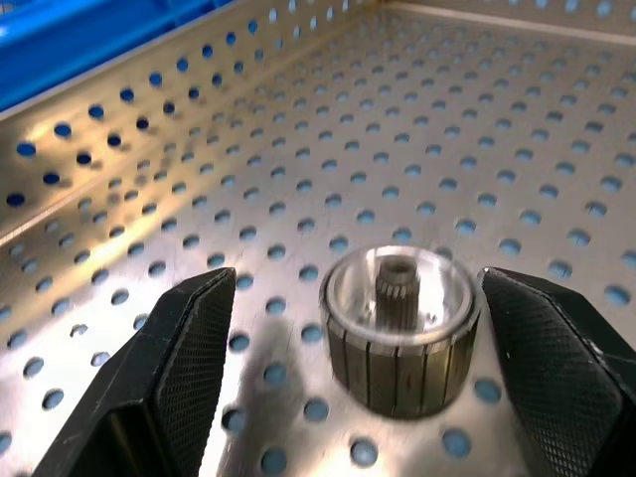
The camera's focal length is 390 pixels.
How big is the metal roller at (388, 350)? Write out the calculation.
True span ≈ 4.4 cm
Edge pixels: (374, 411), (414, 247)
Apparent span = √((414 − 374)² + (411 − 247)²) = 169 px
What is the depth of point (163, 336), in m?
0.067
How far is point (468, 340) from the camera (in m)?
0.089
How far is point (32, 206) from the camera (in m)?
0.163
